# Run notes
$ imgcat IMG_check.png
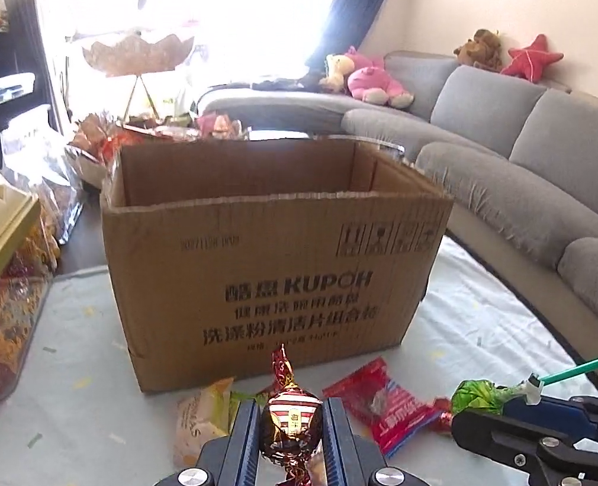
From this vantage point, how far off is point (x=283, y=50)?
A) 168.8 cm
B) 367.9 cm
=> B
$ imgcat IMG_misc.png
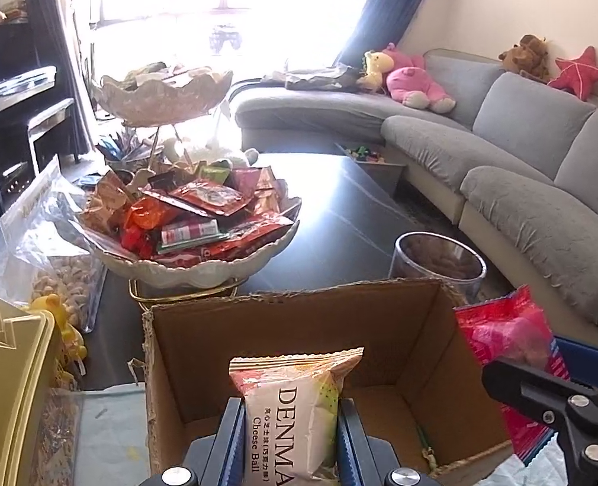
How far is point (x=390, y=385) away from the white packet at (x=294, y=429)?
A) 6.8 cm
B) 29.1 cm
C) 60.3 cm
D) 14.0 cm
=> B
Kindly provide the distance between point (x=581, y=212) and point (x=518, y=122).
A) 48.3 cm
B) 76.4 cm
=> B
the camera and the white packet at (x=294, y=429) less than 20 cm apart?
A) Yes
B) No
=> A
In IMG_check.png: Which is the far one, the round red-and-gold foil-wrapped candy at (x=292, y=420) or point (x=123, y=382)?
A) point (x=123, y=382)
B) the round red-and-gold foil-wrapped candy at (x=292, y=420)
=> A
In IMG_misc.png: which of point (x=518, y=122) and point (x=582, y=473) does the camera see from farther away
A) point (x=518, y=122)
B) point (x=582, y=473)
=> A
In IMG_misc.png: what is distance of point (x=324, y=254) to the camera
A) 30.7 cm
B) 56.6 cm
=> B
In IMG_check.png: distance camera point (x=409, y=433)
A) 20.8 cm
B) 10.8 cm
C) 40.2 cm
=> A
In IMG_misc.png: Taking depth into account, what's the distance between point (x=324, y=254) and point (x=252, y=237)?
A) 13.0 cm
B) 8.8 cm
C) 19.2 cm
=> C
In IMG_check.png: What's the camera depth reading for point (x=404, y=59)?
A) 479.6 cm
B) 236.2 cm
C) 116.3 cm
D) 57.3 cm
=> B
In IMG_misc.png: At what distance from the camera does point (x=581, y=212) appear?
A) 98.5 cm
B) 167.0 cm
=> A
